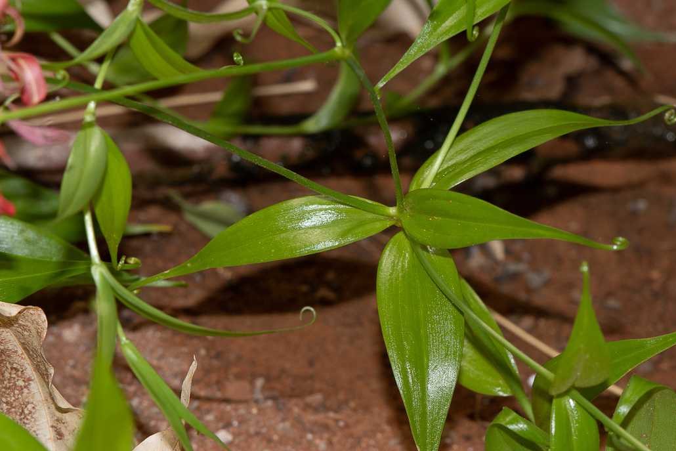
**Tell me if the green stem at (245, 155) is nearer to the camera than 0.21 meters.**
nope

**Which is more close to camera, the green leaf at (420, 341) or the surface at (305, 445)?**
green leaf at (420, 341)

**Estimate the distance from the camera to the lance-shaped leaf at (282, 236). Use m.**
0.282

**The surface at (670, 438) — depth? Use m.**
0.276

**Can you tell how far the surface at (463, 425) is from the camera? Use m.**
0.352

**Length of the straight line joining the lance-shaped leaf at (282, 236) and the green stem at (245, 155)? Use m.**
0.032

**Taking depth into account, what's the distance between the surface at (463, 425) and the green leaf at (420, 341)? Use m.**
0.087

**How far does the surface at (305, 445) sit from the surface at (670, 438)? Use m.**
0.141

